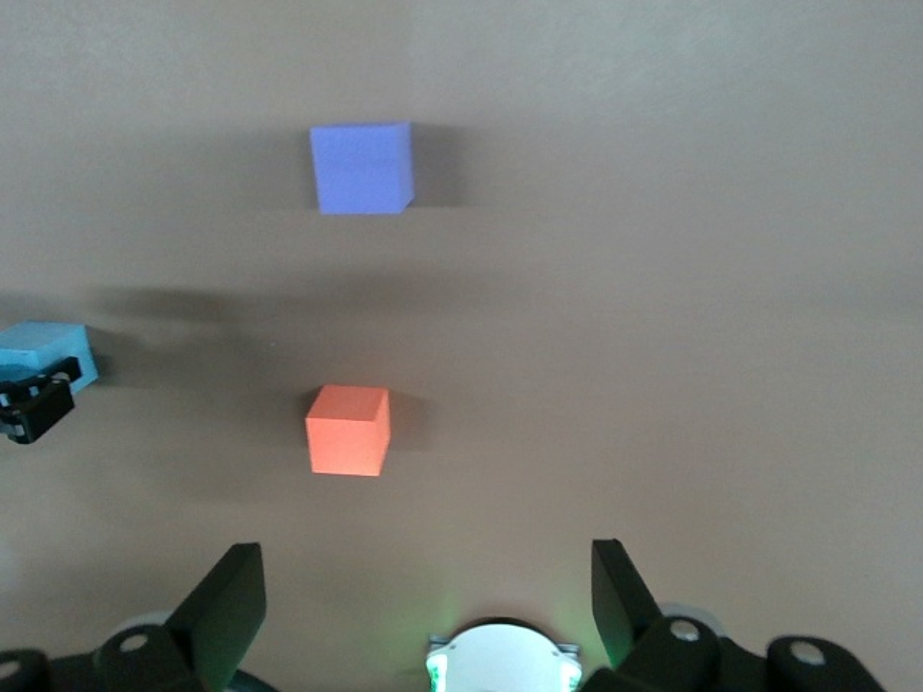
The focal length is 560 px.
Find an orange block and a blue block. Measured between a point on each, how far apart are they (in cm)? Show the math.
Orange block: pixel (348, 421), depth ≈ 49.0 cm
Blue block: pixel (364, 162), depth ≈ 38.9 cm
Gap in the image plane ≈ 19.7 cm
Depth gap = 49.0 − 38.9 = 10.1 cm
Straight-line distance = √(gap in the image plane² + depth gap²) = √(19.7² + 10.1²) = 22.1 cm
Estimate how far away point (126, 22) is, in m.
0.414
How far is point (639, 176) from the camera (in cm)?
43.2
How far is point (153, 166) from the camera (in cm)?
46.0
